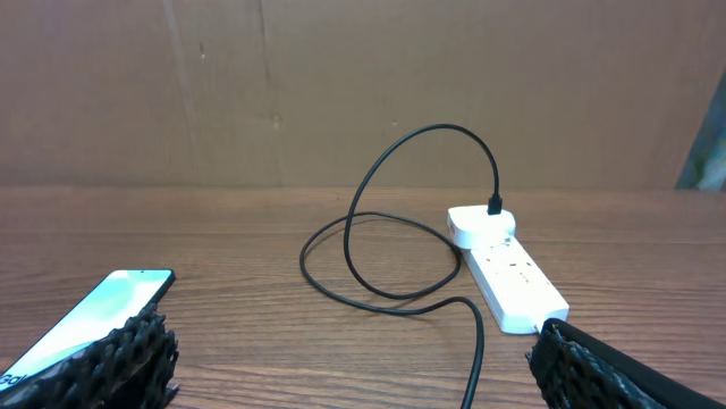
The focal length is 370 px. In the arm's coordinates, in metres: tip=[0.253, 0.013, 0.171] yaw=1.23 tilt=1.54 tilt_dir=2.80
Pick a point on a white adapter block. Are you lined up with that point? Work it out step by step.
White adapter block: pixel (525, 301)
Spot straight below the gripper: below the image
Error right in the image ≈ 0.145 m
Error up in the image ≈ 0.187 m
Image right, in the arm's axes = (cos(yaw), sin(yaw)) = (cos(1.23), sin(1.23)) = (0.334, 0.942)
Image up, in the arm's axes = (-sin(yaw), cos(yaw)) = (-0.942, 0.334)
Move = error right × image right + error up × image up = 0.145 × (0.334, 0.942) + 0.187 × (-0.942, 0.334) = (-0.128, 0.199) m
Goal = tip + move = (0.253, 0.013) + (-0.128, 0.199) = (0.125, 0.212) m
Distance to move = √((-0.128)² + 0.199²) = 0.237 m
Lined up (within 0.02 m)? 0.237 ≥ 0.02, so no
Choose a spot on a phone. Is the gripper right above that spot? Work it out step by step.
Phone: pixel (132, 289)
Spot straight below the gripper: below the image
Error right in the image ≈ -0.245 m
Error up in the image ≈ 0.235 m
Image right, in the arm's axes = (cos(yaw), sin(yaw)) = (cos(1.23), sin(1.23)) = (0.334, 0.942)
Image up, in the arm's axes = (-sin(yaw), cos(yaw)) = (-0.942, 0.334)
Move = error right × image right + error up × image up = -0.245 × (0.334, 0.942) + 0.235 × (-0.942, 0.334) = (-0.303, -0.152) m
Goal = tip + move = (0.253, 0.013) + (-0.303, -0.152) = (-0.050, -0.139) m
Distance to move = √((-0.303)² + (-0.152)²) = 0.339 m
Lined up (within 0.02 m)? 0.339 ≥ 0.02, so no
